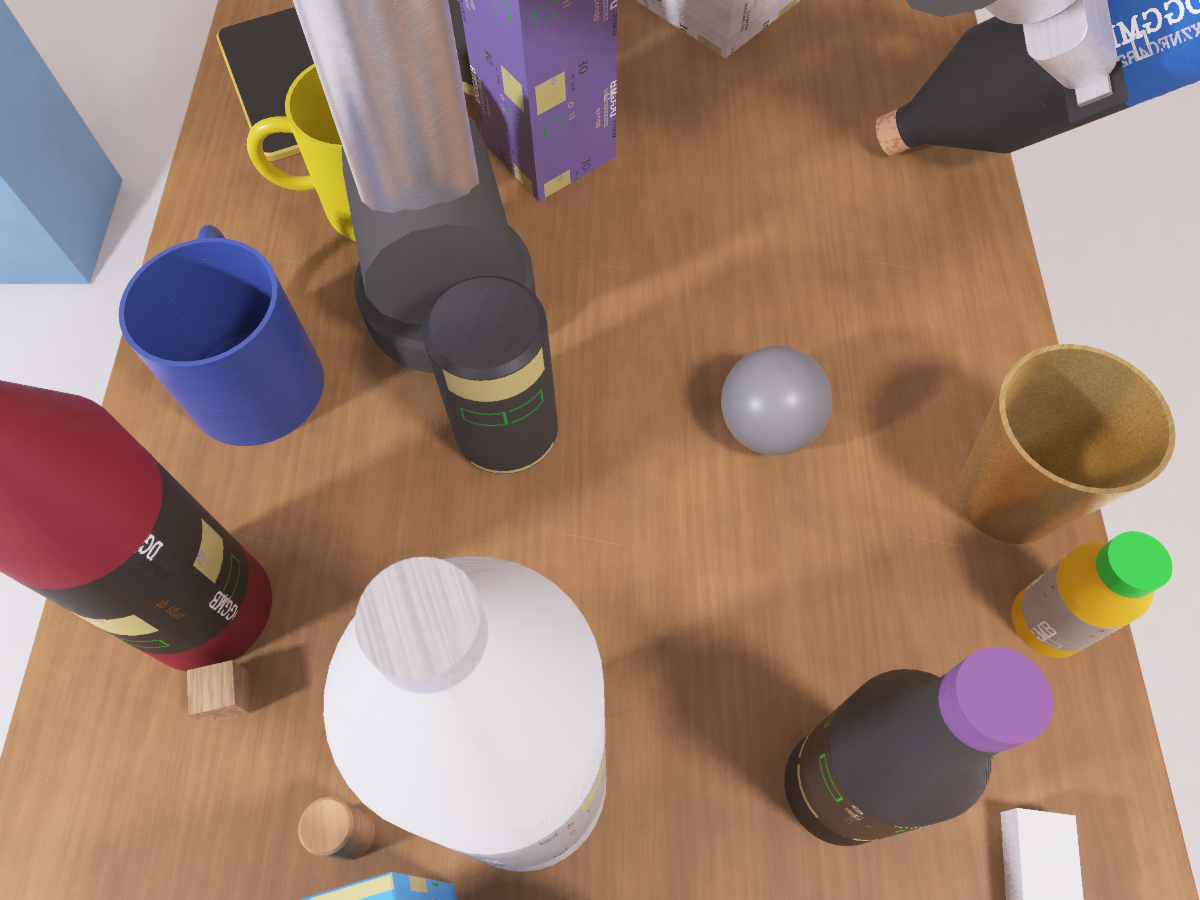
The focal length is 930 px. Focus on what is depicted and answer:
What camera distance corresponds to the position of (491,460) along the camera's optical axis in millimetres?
561

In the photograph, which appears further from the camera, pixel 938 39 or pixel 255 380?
pixel 938 39

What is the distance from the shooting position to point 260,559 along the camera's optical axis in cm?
55.8

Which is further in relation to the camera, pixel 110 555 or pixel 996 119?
pixel 996 119

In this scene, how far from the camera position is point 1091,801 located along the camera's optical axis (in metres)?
0.492

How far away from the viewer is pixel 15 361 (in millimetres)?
1390

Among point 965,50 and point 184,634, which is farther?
point 965,50

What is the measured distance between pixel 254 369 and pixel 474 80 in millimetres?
269

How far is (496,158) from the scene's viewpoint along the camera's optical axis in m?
0.700

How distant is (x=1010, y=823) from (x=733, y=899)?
0.148 meters

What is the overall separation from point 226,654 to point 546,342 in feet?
0.824

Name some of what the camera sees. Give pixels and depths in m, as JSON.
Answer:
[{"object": "cup", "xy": [1068, 435], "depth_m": 0.545}]

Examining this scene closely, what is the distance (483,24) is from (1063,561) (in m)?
0.467

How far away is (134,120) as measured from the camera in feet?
5.284

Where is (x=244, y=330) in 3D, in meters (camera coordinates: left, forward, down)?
(0.239, 0.623, -0.080)

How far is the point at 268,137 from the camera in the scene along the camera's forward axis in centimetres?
70.0

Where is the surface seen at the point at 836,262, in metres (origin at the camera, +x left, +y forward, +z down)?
(-0.167, 0.653, -0.132)

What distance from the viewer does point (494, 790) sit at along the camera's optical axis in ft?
0.858
